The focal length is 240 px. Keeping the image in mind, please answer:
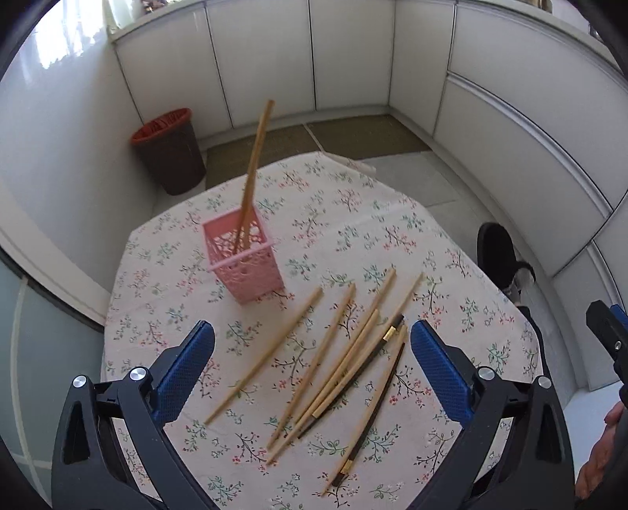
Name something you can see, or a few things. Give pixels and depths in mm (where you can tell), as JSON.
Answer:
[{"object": "red liner", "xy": [163, 124]}, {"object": "floral tablecloth", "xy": [353, 220], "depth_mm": 385}, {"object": "pink perforated holder", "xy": [245, 261], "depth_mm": 250}]

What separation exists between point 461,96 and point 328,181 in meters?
0.664

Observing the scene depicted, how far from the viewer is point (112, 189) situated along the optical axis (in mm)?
540

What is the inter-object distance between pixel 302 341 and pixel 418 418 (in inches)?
6.83

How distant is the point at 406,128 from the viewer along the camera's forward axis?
104.1 centimetres

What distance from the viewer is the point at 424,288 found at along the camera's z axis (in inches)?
12.21

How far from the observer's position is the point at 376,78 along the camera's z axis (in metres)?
0.910

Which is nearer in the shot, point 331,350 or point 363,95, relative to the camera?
point 331,350

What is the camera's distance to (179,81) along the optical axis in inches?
26.51

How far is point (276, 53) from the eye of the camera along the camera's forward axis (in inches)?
28.20

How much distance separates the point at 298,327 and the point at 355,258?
0.416 feet

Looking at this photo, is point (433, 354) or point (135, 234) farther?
point (135, 234)

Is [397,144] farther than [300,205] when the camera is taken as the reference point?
Yes

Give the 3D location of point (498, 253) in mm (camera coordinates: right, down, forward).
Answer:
(475, -9, 493)

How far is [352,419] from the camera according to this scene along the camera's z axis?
0.226 meters

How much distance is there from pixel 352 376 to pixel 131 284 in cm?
38.8

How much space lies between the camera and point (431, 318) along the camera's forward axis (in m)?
0.285

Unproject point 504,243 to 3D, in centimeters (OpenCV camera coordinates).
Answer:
(51.5, -3.7, 50.3)
